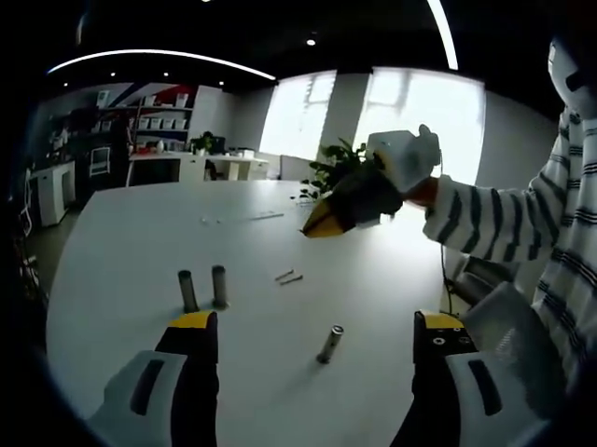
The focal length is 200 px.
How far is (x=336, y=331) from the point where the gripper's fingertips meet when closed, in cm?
9.1

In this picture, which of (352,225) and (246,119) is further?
(246,119)

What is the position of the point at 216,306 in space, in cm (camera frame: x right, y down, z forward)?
(-14.0, 11.7, 25.0)

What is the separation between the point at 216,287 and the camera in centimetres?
23.7

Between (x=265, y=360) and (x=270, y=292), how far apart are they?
13.2cm

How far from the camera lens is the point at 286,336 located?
0.23 meters

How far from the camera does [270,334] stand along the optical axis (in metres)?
0.23

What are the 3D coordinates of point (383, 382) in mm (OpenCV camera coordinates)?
(91, 197, 181)

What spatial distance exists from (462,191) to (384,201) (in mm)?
118

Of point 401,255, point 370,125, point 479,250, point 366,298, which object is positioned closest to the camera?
point 479,250

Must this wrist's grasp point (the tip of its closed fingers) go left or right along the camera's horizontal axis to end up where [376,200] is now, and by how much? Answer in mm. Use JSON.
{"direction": "right", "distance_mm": 75}

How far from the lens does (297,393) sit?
0.518 ft

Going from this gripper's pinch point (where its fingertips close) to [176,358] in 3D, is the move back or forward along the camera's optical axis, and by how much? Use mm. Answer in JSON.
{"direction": "back", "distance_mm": 65}

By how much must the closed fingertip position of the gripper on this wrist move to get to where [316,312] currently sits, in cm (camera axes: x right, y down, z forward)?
(0.4, 7.7, 17.8)

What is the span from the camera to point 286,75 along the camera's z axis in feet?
11.02

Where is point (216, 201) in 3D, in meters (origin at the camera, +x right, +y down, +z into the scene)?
(-0.364, -0.098, 0.690)

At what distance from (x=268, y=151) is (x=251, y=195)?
3.61 m

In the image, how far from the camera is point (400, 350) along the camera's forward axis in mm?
234

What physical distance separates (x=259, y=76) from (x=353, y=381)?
546.4 centimetres

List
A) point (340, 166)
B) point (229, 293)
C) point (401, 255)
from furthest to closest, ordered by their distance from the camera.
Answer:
point (340, 166), point (401, 255), point (229, 293)

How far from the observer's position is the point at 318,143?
318.5 cm

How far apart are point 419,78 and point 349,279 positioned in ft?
9.79

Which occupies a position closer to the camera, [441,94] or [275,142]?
[441,94]

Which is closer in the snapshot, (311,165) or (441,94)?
(311,165)

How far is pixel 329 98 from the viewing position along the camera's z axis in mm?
2813

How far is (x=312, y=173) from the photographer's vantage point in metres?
2.08

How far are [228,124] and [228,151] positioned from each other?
1.88 meters
